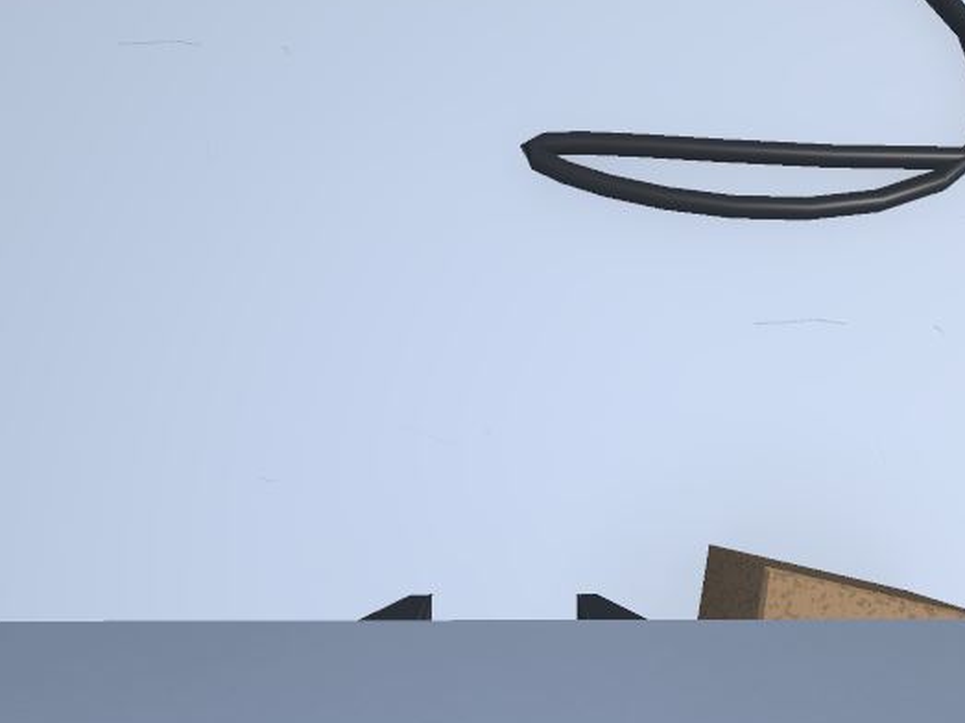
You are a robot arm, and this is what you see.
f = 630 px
How far is the point at (144,154) from where the fingertips are? Answer in centimeters. Just the number.
15.7
Determine how far the end effector tips are from the point at (430,13). Answer in centimeters. Just the number.
16.6
